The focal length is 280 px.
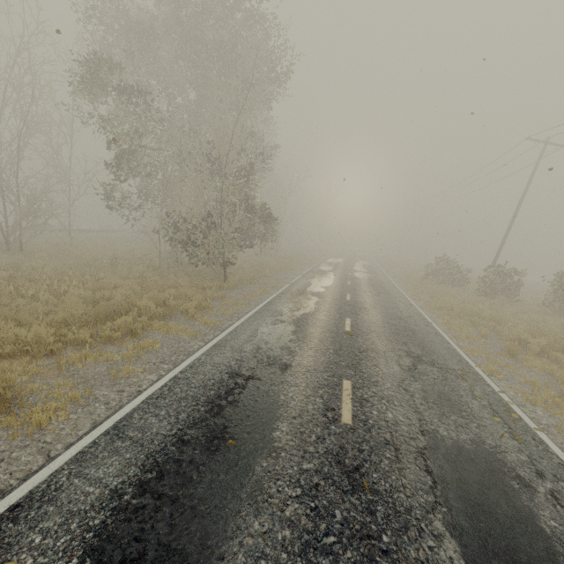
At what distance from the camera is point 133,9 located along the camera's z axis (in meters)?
14.9

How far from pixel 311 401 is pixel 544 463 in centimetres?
380

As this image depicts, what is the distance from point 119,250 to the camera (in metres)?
23.0

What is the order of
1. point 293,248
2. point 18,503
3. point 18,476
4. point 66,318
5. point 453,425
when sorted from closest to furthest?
1. point 18,503
2. point 18,476
3. point 453,425
4. point 66,318
5. point 293,248

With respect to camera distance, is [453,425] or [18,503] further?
[453,425]

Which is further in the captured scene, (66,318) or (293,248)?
(293,248)

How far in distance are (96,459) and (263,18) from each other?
780 inches

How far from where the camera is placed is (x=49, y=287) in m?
11.2

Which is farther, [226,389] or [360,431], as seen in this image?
[226,389]

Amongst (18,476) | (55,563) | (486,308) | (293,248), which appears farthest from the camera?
(293,248)

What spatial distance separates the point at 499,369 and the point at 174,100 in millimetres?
19043

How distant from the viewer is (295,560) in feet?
8.93

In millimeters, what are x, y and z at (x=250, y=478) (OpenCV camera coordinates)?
(-395, 2490, 3564)

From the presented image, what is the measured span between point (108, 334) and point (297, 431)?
5779mm

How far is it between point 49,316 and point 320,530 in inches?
354

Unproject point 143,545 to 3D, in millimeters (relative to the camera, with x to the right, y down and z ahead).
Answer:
(-1351, 2560, 2744)

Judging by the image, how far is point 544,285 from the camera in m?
34.2

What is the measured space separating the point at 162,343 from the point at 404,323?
8.96 metres

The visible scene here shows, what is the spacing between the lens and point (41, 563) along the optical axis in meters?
2.54

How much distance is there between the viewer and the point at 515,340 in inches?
446

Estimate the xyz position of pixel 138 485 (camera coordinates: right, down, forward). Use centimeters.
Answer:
(-171, 243, 337)

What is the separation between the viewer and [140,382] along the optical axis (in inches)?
227

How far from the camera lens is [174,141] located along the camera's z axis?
1611cm
